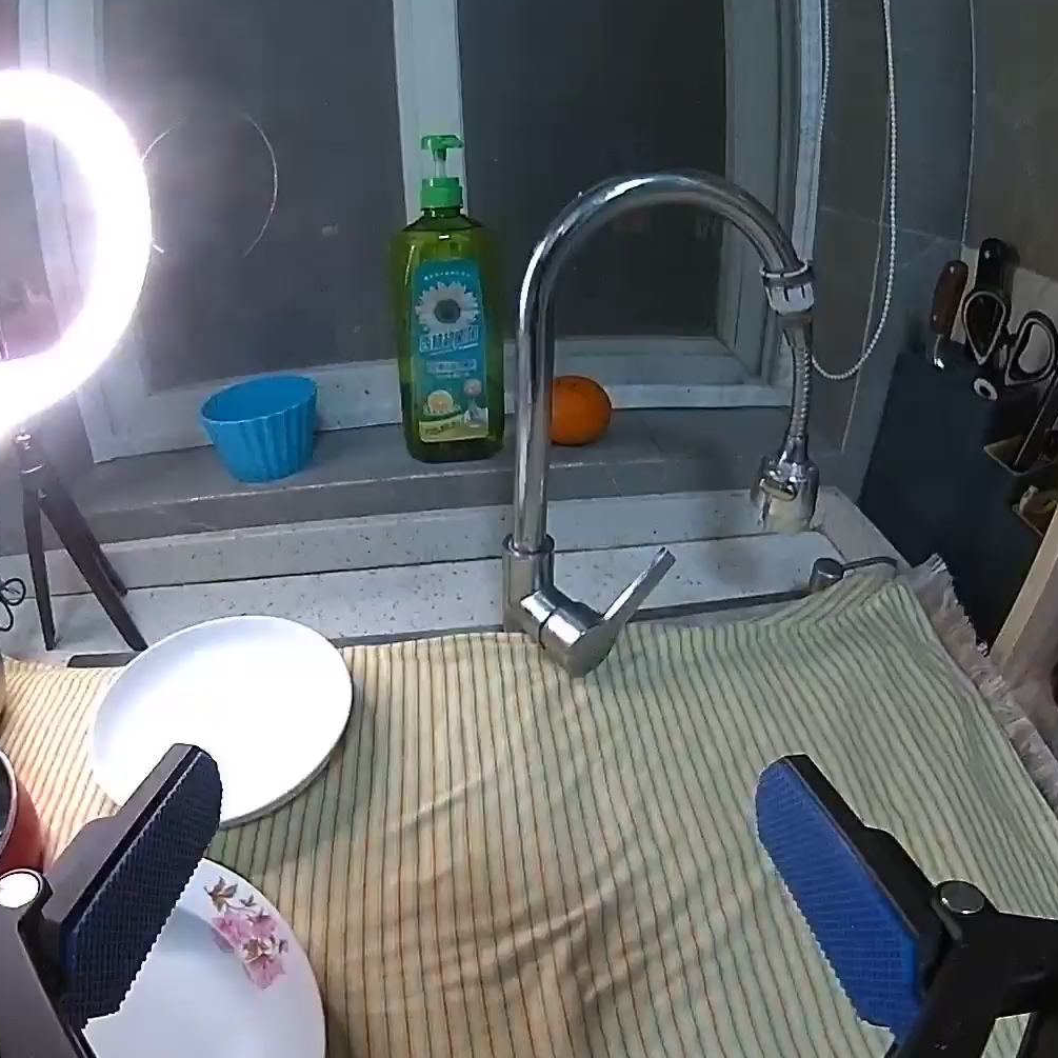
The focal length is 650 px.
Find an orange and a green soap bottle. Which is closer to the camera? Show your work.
Orange: pixel (577, 400), depth: about 56.5 cm
Green soap bottle: pixel (442, 258), depth: about 46.5 cm
Compare the depths: 46.5 < 56.5
Answer: green soap bottle
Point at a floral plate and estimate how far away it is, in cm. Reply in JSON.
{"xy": [208, 1052], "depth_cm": 22.7}
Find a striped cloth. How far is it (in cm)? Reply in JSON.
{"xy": [595, 1042], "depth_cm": 24.1}
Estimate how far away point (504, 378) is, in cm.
60.4
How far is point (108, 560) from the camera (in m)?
0.557
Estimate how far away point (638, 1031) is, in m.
0.245
